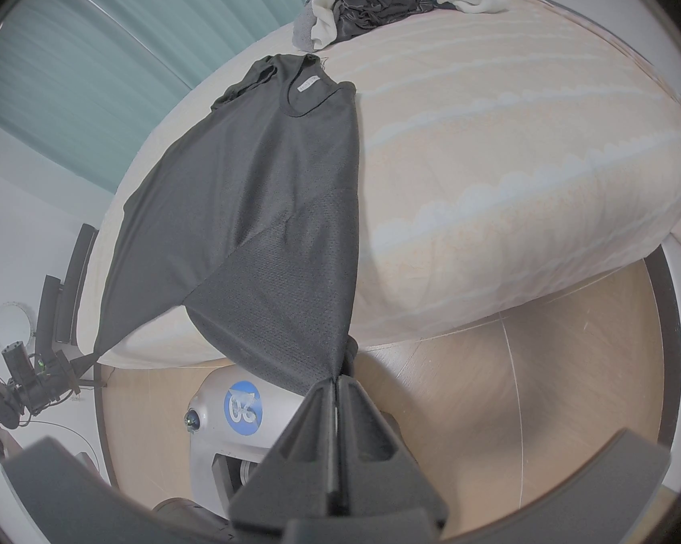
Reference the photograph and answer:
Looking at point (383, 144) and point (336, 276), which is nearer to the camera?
point (336, 276)

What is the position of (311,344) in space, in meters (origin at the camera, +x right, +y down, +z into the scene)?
(-0.016, 0.039, 0.109)

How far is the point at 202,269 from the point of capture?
17.2 cm

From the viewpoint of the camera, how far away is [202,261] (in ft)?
0.580

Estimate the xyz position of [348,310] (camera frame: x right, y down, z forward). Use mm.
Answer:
(5, 20, 111)

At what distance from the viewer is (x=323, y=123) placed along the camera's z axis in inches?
6.48

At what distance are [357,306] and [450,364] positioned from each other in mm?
416

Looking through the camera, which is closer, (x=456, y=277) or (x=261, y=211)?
(x=456, y=277)

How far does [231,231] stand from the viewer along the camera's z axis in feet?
0.547

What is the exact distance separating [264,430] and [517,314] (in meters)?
0.588

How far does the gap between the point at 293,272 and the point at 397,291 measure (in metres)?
0.068

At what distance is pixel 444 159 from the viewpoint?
0.385 feet

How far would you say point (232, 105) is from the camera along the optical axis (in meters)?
0.264

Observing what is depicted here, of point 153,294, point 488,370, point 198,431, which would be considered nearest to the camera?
point 153,294

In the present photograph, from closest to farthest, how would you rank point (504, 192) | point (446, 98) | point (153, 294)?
point (504, 192) < point (446, 98) < point (153, 294)

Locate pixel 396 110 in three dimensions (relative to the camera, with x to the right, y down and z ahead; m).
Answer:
(0.048, -0.134, 0.145)

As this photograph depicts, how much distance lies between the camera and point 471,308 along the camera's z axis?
16.1 centimetres

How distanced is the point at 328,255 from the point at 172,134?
74.5 cm

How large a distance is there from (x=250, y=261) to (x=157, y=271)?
0.183 m

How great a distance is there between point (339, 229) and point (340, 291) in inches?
1.45

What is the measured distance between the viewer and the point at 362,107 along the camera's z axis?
0.162 m

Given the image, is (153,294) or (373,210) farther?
(153,294)

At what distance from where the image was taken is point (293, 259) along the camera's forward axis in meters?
0.129
